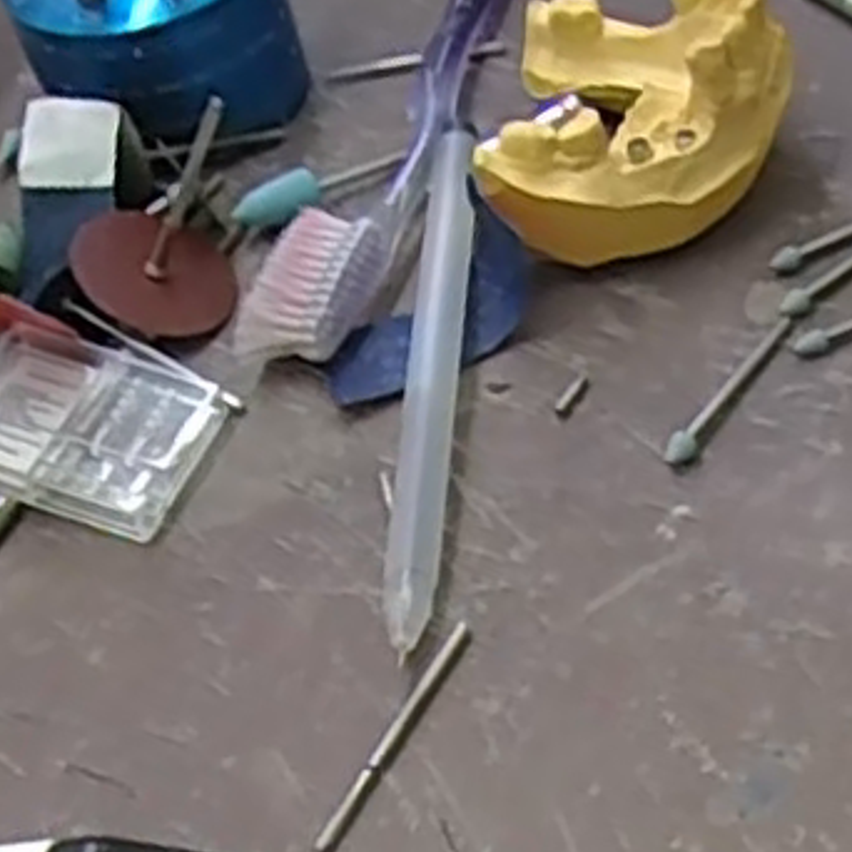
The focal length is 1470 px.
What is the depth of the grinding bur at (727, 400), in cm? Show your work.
Edges: (784, 319), (671, 470)
Real size ≈ 3.5 cm
Apparent size = √((784 - 671)² + (470 - 319)²) = 189 px
Depth = focal length · real size / apparent size = 1470 · 3.5 / 189 = 27.2 cm
